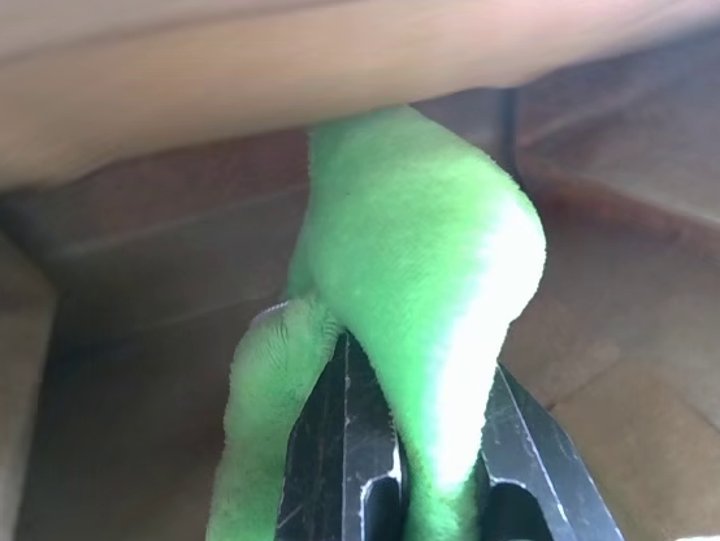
does the point at x=390, y=392 sit closer to the lens than the point at x=287, y=332 does
A: No B: Yes
B
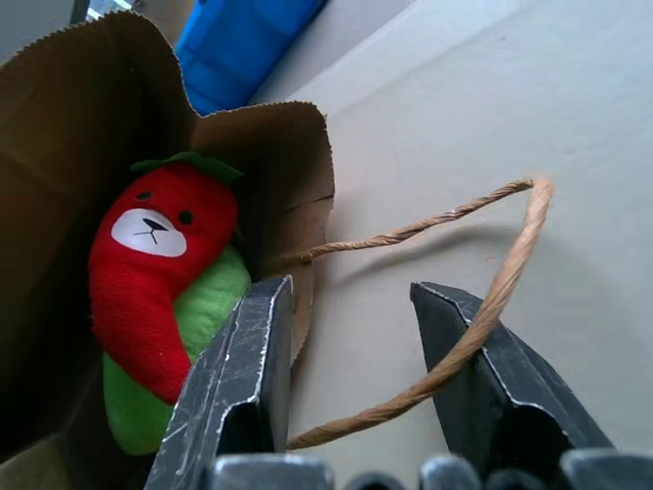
does the point at x=631, y=351 sit closer to the lens than the lime-green toy at x=212, y=300 does
A: No B: Yes
B
